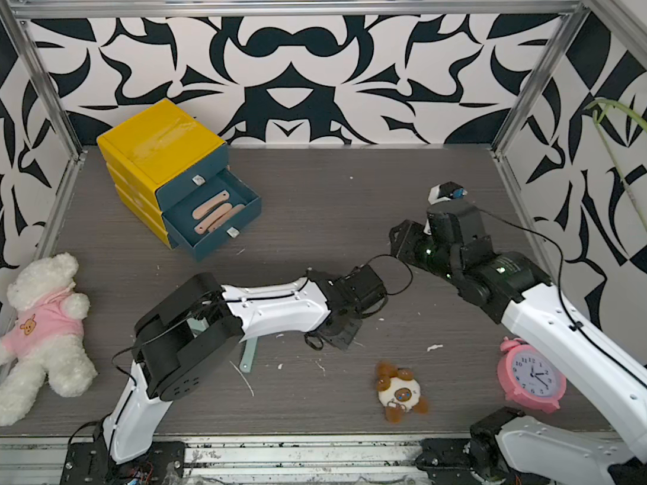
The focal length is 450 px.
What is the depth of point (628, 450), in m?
0.49
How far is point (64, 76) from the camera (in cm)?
110.2
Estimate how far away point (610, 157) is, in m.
0.85
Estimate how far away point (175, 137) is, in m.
0.94
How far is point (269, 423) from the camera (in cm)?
80.3
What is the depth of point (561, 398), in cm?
79.1
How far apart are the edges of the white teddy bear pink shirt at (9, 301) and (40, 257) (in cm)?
9.5
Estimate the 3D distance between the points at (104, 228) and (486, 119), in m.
1.02
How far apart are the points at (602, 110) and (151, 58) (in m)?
0.96
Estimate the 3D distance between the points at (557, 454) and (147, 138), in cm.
84.5
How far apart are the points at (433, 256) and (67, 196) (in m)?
0.93
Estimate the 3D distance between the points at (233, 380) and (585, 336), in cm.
58.6
